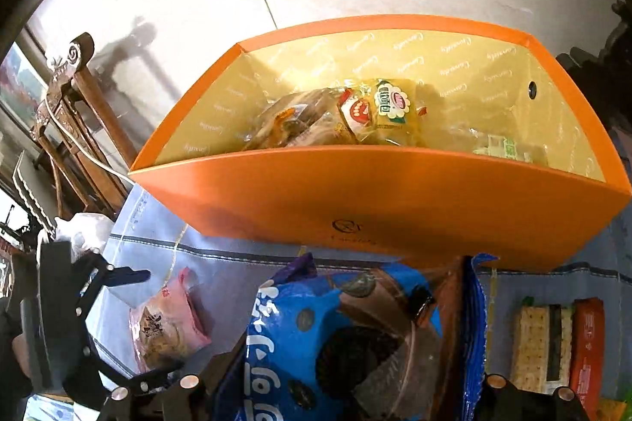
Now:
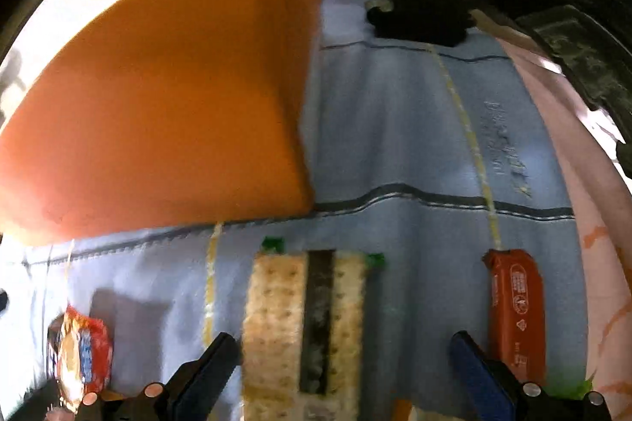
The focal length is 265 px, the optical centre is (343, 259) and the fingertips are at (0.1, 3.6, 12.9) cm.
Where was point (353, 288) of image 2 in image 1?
[568, 325]
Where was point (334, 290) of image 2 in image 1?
[561, 326]
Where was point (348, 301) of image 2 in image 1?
[566, 331]
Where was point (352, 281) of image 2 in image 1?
[568, 321]
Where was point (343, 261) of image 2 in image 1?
[564, 309]
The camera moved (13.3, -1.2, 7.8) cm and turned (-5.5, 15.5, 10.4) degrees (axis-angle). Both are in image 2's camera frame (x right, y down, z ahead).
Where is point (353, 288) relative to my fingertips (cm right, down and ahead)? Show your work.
In image 1: (568, 325)
Lens distortion: too large to triangulate
Estimated depth ≈ 12.0 cm
Right of the camera = (x - centre x) × depth / focal length = (353 - 343) × 12.0 / 265 = 0.5 cm
Down from the camera = (y - centre y) × depth / focal length = (288 - 259) × 12.0 / 265 = 1.3 cm
Offset = (right, down, depth) - fingertips = (0.5, 1.3, 12.0) - (0.1, 3.6, 12.9) = (0.4, -2.3, -0.9) cm
Between the fingers? no
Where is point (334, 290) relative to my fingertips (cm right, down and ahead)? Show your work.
In image 1: (561, 326)
Lens distortion: too large to triangulate
Estimated depth ≈ 12.0 cm
Right of the camera = (x - centre x) × depth / focal length = (334 - 343) × 12.0 / 265 = -0.4 cm
Down from the camera = (y - centre y) × depth / focal length = (290 - 259) × 12.0 / 265 = 1.4 cm
Offset = (right, down, depth) - fingertips = (-0.4, 1.4, 12.0) - (0.1, 3.6, 12.9) = (-0.5, -2.2, -0.9) cm
Between the fingers? no
